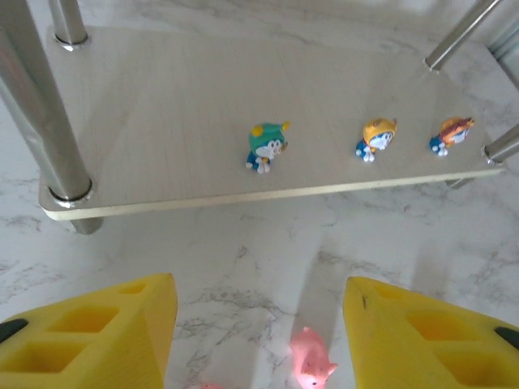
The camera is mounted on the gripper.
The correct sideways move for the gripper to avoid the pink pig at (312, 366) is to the left.
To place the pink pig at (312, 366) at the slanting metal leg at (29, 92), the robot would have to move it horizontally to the left in the image.
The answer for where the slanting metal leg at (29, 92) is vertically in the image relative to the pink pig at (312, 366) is up.
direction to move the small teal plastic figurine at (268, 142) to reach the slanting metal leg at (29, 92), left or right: left
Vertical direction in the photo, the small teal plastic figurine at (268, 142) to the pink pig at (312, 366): down.
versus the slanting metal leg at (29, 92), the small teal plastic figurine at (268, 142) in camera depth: farther
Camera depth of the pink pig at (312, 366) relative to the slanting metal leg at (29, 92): farther.
